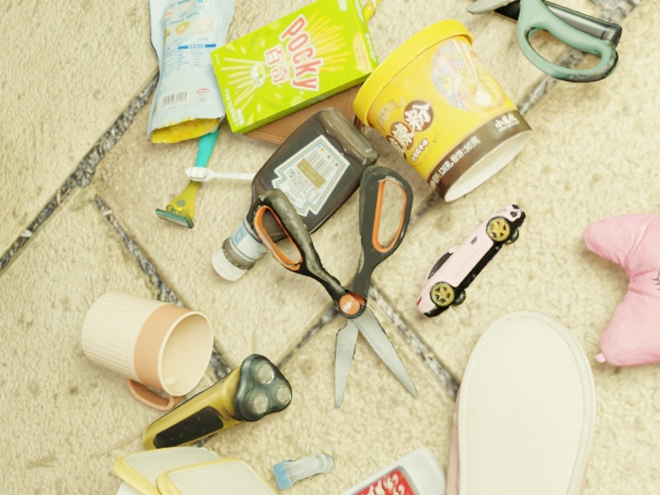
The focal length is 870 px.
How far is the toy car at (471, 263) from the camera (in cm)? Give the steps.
Edge pixels: (515, 204), (422, 314)
Physical size ~ 12.2 cm
Size in pixels = sqrt((515 - 422)**2 + (314 - 204)**2) = 144 px
Distance from the camera = focal length * physical size / size in pixels = 870 * 12.2 / 144 = 73.7 cm
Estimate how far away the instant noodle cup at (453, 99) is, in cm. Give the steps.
Edge pixels: (391, 53), (505, 166)
Physical size ~ 13.7 cm
Size in pixels = sqrt((505 - 391)**2 + (166 - 53)**2) = 161 px
Distance from the camera = focal length * physical size / size in pixels = 870 * 13.7 / 161 = 74.0 cm
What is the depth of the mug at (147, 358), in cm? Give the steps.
Edge pixels: (81, 327), (208, 365)
Physical size ~ 13.2 cm
Size in pixels = sqrt((208 - 81)**2 + (365 - 327)**2) = 133 px
Distance from the camera = focal length * physical size / size in pixels = 870 * 13.2 / 133 = 86.3 cm
